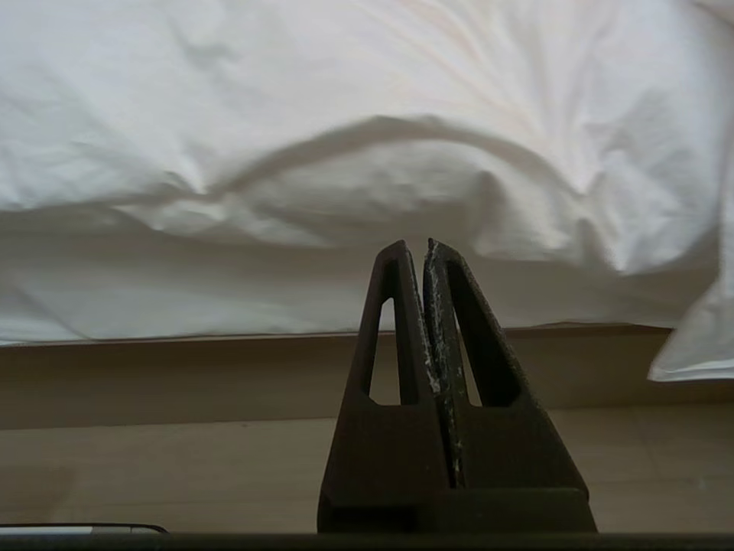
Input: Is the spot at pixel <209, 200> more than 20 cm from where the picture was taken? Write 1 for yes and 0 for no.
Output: 1
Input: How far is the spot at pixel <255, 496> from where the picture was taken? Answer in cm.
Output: Around 74.1 cm.
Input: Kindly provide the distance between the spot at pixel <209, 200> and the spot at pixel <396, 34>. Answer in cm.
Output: The distance is about 18.6 cm.
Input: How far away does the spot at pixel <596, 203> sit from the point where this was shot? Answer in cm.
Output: 35.2 cm.
